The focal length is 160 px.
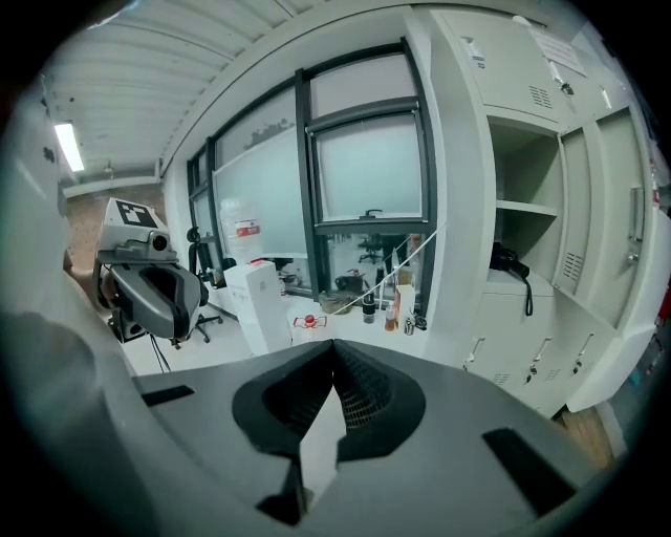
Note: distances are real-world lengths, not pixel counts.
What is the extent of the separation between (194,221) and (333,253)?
9.707ft

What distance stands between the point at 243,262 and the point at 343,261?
32.27 inches

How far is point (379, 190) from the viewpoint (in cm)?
106.8

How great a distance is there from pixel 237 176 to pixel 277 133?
771 millimetres

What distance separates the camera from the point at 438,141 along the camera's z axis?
619mm

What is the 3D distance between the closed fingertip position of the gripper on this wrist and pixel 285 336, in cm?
140.4

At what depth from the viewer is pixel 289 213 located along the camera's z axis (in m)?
1.435

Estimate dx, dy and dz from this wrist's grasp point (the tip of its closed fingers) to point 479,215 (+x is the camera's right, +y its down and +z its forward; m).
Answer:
(0.358, -0.180, 0.192)

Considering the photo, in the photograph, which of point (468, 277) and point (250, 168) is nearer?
point (468, 277)

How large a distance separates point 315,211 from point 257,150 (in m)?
1.079

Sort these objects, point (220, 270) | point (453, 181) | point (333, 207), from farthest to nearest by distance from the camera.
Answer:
point (220, 270), point (333, 207), point (453, 181)

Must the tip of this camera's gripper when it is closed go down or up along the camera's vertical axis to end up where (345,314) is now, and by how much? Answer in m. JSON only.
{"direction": "down", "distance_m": 0.324}

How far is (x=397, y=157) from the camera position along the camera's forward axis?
36.81 inches

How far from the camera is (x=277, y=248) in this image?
1.641 meters

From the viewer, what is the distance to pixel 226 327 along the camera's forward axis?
66.61 inches

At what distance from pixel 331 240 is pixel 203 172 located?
258.1 centimetres

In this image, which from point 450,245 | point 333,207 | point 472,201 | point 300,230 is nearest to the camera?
point 472,201

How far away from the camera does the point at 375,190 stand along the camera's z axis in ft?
3.532

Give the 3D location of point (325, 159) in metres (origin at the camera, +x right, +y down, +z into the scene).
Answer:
(-0.089, -0.885, 1.154)

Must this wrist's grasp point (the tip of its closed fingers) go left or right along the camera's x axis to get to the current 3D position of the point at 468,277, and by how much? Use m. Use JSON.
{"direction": "right", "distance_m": 0.381}

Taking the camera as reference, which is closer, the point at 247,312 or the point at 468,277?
the point at 468,277

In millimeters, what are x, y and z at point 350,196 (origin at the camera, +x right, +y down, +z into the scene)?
(112, -553, 1171)

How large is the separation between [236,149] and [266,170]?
75.0 cm

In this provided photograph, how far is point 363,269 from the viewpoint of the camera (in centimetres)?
135.1

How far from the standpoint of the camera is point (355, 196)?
115.5cm

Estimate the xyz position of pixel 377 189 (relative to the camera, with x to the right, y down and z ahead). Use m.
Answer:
(0.304, -0.572, 1.069)
